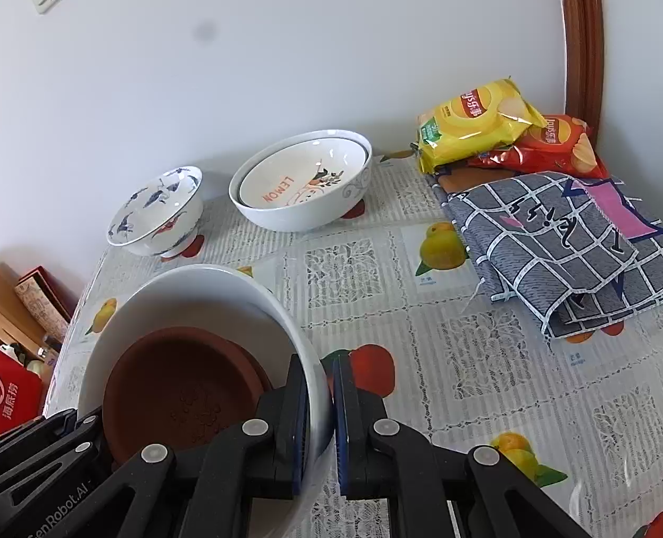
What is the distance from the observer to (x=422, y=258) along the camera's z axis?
339 millimetres

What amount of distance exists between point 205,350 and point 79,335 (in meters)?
0.467

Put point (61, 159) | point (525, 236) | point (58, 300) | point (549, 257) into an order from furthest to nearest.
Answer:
point (58, 300) > point (61, 159) > point (525, 236) > point (549, 257)

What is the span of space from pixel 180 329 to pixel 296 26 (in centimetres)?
45.3

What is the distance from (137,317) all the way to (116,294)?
0.403 m

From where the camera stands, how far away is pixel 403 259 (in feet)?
1.128

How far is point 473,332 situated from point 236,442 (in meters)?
0.252

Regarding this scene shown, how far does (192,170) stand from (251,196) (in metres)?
0.129

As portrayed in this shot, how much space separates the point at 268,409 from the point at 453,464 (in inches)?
2.09

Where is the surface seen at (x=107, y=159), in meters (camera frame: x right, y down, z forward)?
(-0.408, -0.208, 0.468)

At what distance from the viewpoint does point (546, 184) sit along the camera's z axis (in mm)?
300

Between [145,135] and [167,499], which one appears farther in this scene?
[145,135]

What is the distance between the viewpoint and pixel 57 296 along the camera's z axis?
653mm

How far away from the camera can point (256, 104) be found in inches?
17.79

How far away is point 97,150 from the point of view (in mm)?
452

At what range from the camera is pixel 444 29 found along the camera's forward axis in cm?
37.7

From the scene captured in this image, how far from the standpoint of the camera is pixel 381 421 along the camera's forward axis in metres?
0.080

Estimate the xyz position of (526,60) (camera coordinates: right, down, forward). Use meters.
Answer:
(0.340, -0.364, 0.399)

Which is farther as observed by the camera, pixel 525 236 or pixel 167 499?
pixel 525 236

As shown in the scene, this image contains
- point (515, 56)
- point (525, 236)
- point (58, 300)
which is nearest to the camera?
point (525, 236)

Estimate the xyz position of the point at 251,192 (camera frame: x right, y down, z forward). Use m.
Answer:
(-0.112, -0.109, 0.442)

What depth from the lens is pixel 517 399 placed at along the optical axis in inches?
8.65
